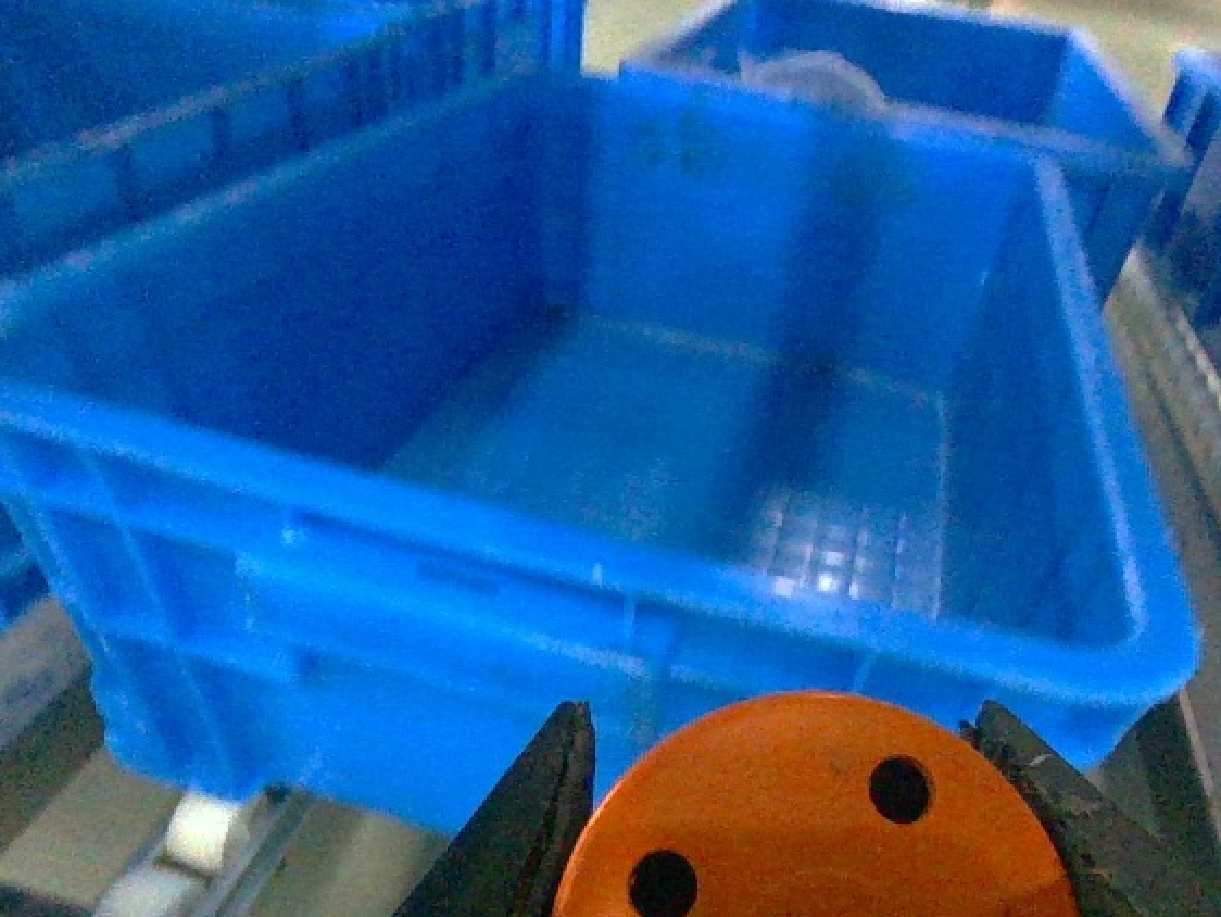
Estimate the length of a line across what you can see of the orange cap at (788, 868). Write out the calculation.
Physical size ≈ 4.3 cm
Opposite edges: (568, 868), (1063, 868)
Apparent size = 1063 - 568 = 495 px
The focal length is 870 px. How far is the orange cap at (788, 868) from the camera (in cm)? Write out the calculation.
Distance from the camera = focal length × physical size / apparent size = 870 × 4.3 / 495 = 7.6 cm
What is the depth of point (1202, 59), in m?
0.813
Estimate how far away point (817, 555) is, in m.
0.460
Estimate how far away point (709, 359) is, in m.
0.592
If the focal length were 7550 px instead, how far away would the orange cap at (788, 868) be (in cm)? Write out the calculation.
Distance from the camera = focal length × physical size / apparent size = 7550 × 4.3 / 495 = 65.6 cm
